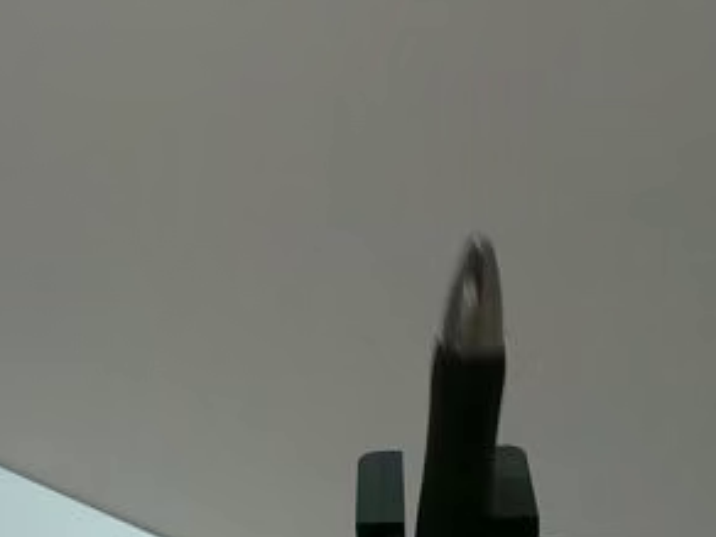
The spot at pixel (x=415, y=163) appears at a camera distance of 35.0 cm.
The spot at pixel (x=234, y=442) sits 47.4 cm from the camera.
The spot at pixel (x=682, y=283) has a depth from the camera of 29.8 cm.
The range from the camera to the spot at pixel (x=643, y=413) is 32.3 cm.
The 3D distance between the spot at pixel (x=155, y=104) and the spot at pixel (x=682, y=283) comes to 24.6 cm.
